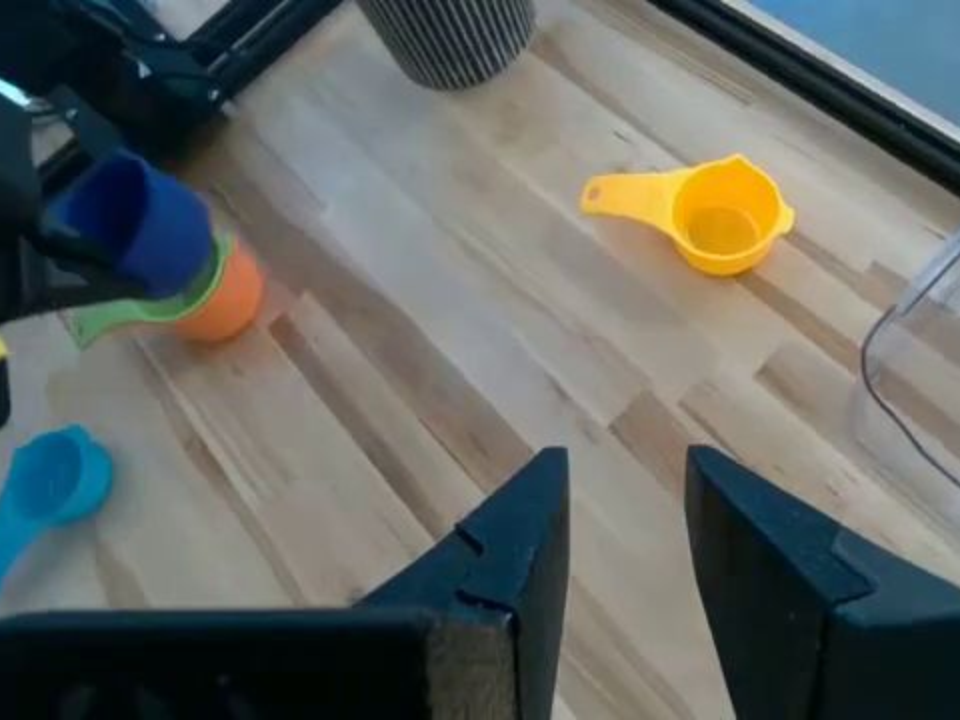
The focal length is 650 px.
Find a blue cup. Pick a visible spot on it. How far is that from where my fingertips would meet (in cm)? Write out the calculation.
Where the fingertips would meet: pixel (634, 472), depth ≈ 10.9 cm
Blue cup: pixel (127, 209), depth ≈ 36.7 cm
Ahead = object depth − fingertip depth = 36.7 − 10.9 = 25.8 cm
Right of the fingertips ≈ -26.5 cm
Down from the fingertips ≈ -10.6 cm
Straight-line distance = √(ahead² + right² + down²) = √(25.8² + (-26.5)² + (-10.6)²) = 38.5 cm
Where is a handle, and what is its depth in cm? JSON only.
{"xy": [11, 533], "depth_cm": 45.3}
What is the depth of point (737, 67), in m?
0.493
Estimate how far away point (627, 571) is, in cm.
39.6
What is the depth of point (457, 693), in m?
0.040
